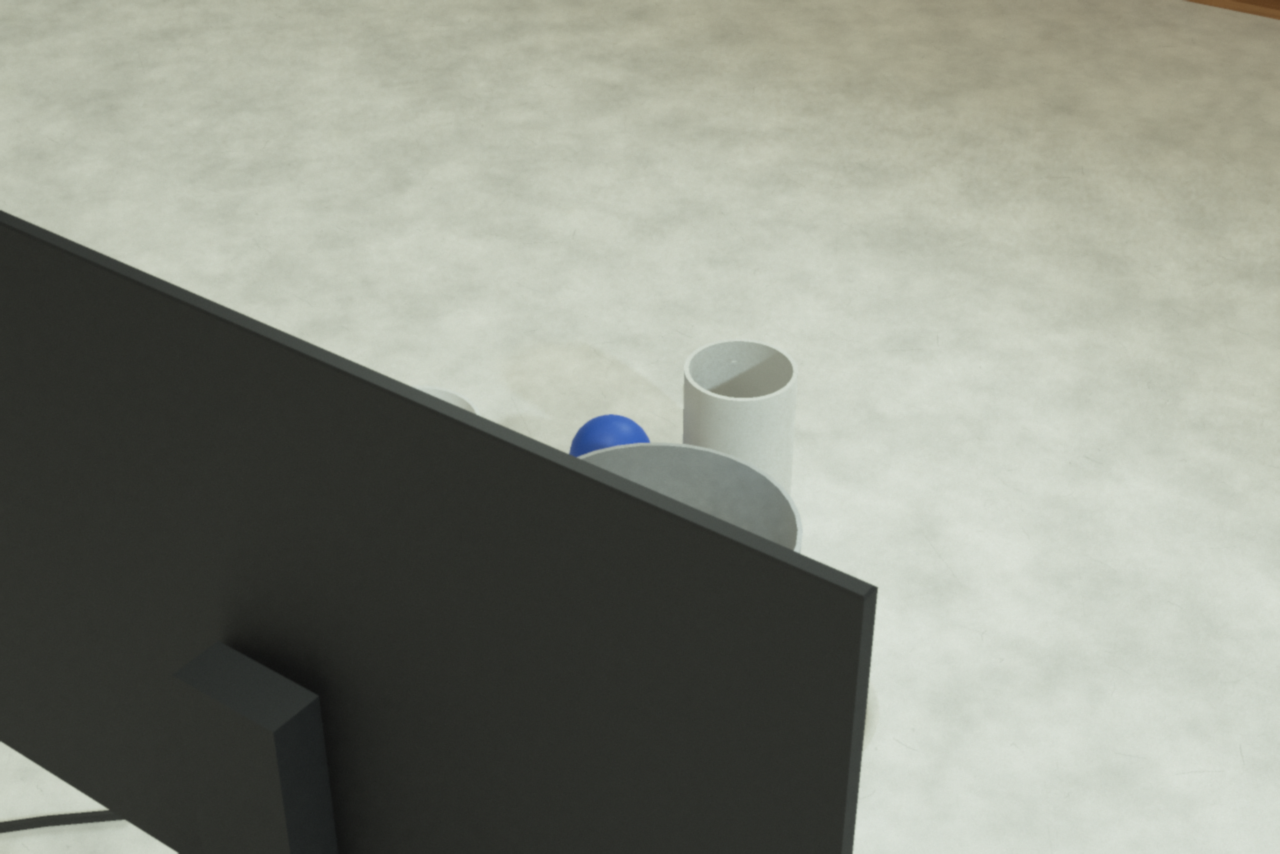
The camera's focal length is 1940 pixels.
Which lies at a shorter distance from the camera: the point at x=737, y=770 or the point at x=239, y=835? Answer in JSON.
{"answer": "point at x=737, y=770"}
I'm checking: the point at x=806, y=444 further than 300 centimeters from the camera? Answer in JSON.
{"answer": false}
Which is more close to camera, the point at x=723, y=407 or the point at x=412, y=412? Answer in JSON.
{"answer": "point at x=412, y=412"}
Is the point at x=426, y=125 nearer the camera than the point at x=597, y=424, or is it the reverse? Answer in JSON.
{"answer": "point at x=597, y=424"}
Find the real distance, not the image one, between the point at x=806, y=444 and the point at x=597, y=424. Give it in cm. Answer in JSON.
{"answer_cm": 17}
